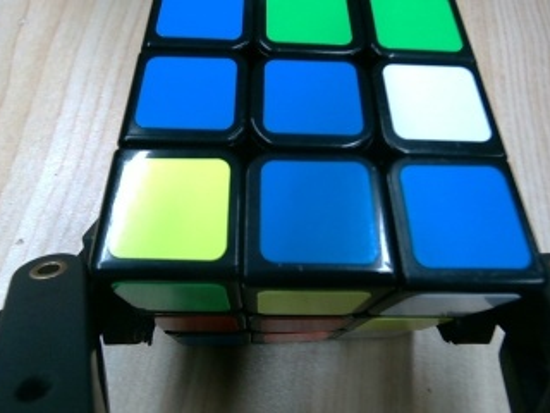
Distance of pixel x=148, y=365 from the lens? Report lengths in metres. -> ~0.092 m
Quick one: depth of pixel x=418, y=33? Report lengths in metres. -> ~0.062 m
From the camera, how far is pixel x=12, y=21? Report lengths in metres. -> ~0.141 m
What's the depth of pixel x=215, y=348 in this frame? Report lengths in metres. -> ~0.095 m
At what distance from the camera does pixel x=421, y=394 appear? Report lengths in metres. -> ~0.093 m
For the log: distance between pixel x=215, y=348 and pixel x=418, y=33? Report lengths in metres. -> ~0.082 m
